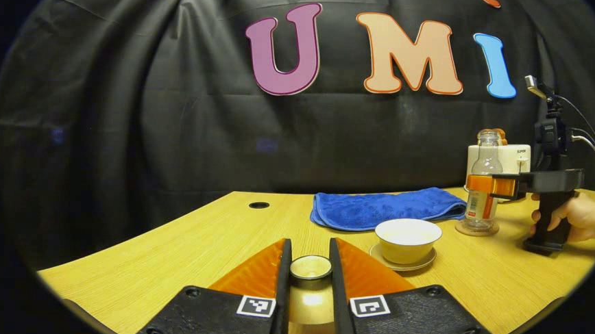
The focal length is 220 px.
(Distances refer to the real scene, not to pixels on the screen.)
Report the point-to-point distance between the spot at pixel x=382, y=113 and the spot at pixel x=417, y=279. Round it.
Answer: 20in
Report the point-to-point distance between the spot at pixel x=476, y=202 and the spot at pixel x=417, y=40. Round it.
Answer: 22in
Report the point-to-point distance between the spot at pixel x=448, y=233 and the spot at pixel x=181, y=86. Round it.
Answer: 31in
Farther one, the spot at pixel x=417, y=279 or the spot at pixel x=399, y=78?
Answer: The spot at pixel x=399, y=78
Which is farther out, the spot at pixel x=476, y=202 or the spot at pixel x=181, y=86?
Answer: The spot at pixel x=181, y=86
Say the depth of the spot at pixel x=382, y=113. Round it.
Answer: 23in
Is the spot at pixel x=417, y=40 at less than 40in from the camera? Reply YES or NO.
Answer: YES
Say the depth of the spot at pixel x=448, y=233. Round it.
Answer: 12in
